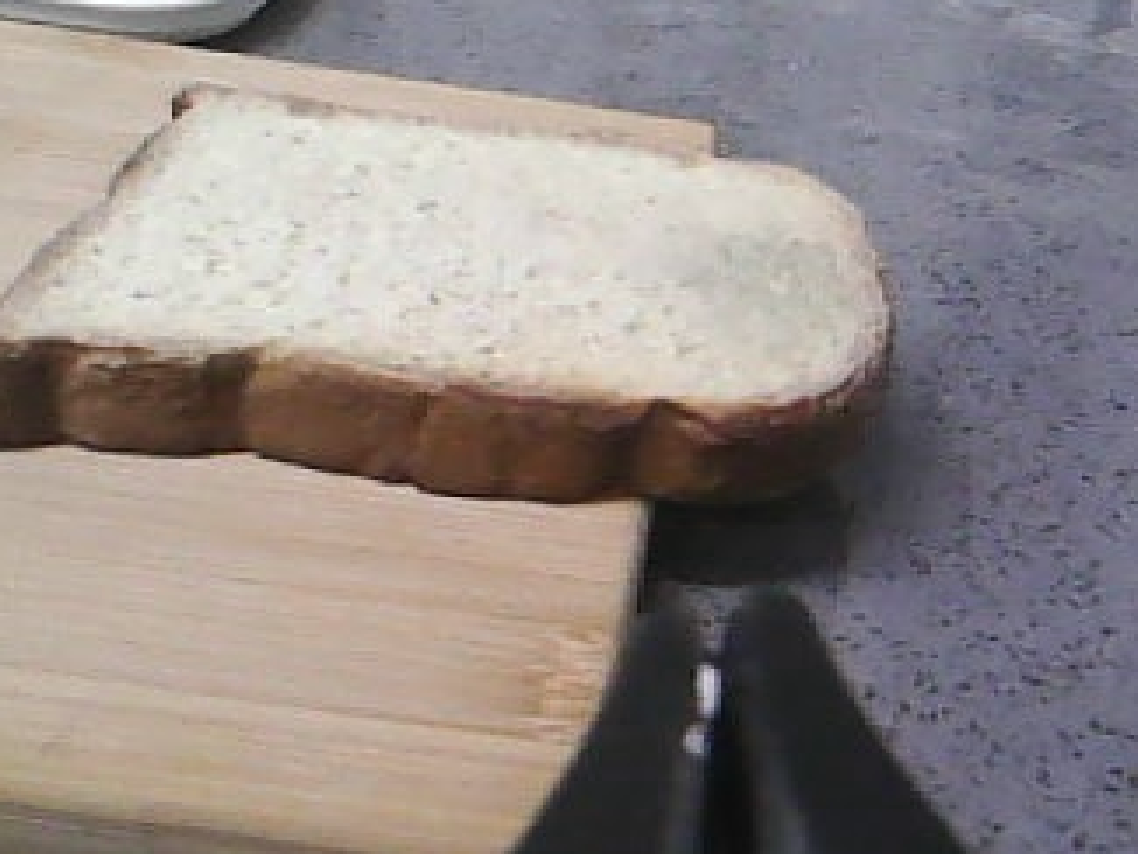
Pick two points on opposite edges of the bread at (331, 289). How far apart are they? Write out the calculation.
Actual span: about 13.6 cm
Endpoints: (32, 260), (886, 345)
Span in the image = sqrt((886 - 32)^2 + (345 - 260)^2) = 858 px
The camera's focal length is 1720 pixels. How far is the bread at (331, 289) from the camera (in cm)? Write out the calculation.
Depth = focal length * actual span / span in the image = 1720 * 13.6 / 858 = 27.3 cm
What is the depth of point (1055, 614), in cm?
27.5
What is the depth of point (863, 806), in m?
0.085
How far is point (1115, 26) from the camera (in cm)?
58.6
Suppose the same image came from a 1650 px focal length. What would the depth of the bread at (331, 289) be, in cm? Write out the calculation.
Depth = focal length * actual span / span in the image = 1650 * 13.6 / 858 = 26.2 cm
